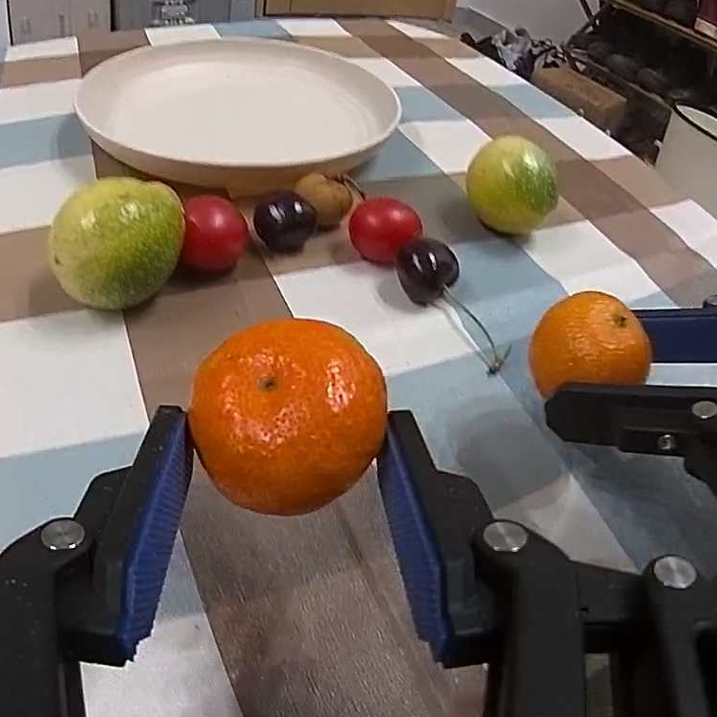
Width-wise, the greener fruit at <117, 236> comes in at 4.8 cm.
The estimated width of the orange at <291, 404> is 3.9 cm.
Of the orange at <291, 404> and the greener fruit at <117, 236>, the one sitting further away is the greener fruit.
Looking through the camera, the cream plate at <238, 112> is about 36.5 cm away.
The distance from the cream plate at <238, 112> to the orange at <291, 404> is 29.0 cm.
